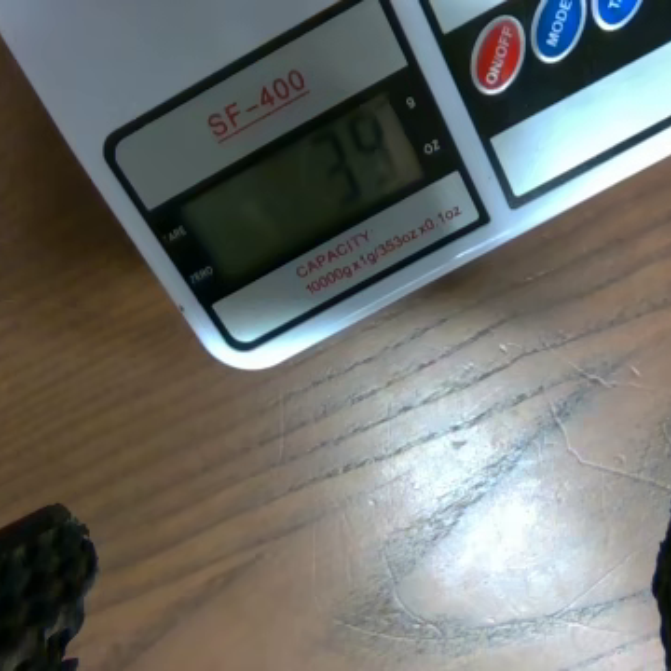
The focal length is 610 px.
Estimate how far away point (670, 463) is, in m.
0.175
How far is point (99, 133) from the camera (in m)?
0.127
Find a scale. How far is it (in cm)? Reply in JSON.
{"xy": [323, 142], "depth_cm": 13.2}
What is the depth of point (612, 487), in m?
0.176
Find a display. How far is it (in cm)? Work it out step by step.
Position in the image: (265, 215)
Edges: (204, 247), (405, 138)
Apparent size = sqrt((405 - 204)**2 + (247 - 138)**2) = 229 px
Actual size ~ 5.1 cm
Distance from the camera = focal length * actual size / apparent size = 610 * 5.1 / 229 = 13.6 cm
